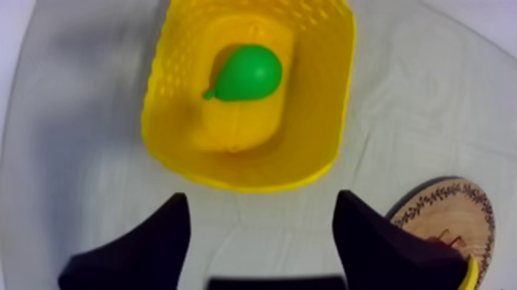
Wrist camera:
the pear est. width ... 63 millimeters
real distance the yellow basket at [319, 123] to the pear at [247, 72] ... 97 millimeters
